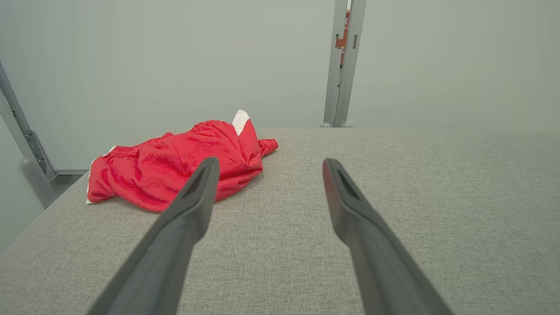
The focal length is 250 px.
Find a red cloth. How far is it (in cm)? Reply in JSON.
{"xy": [142, 172], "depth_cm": 29.9}
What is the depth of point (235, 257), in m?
0.231
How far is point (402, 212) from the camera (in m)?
0.270
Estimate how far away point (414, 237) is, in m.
0.242
